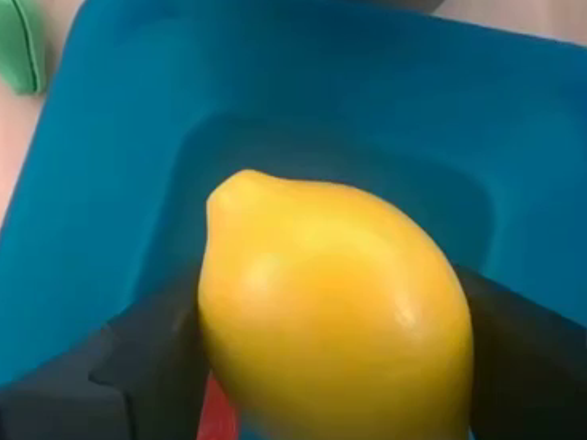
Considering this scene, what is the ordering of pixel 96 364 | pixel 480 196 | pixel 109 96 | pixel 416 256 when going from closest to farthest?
1. pixel 96 364
2. pixel 416 256
3. pixel 109 96
4. pixel 480 196

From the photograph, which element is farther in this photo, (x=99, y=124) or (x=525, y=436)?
(x=99, y=124)

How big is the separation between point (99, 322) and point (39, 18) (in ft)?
0.36

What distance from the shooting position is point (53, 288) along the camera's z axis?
0.431ft

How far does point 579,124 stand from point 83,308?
0.454 feet

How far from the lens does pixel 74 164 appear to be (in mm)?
125

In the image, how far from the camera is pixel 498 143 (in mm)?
158

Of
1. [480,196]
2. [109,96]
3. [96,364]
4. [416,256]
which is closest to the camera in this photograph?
[96,364]

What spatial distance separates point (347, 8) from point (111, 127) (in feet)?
0.22

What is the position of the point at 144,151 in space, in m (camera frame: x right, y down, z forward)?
(-0.046, -0.021, 0.157)

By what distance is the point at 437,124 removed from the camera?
16.2 cm

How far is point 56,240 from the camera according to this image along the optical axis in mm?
127

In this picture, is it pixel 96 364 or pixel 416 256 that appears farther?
pixel 416 256

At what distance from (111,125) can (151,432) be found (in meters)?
0.09

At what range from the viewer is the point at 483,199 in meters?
0.17

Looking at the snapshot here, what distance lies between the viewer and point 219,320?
0.275ft

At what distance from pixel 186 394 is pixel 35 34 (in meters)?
0.15

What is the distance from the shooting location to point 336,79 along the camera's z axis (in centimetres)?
15.0

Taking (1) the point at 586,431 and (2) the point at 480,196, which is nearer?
(1) the point at 586,431

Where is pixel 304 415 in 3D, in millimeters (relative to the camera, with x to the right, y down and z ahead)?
(2, 30, 81)

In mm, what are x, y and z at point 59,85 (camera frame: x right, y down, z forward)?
(-54, -31, 115)

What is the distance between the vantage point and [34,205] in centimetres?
11.6

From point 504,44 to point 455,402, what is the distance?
0.08 metres
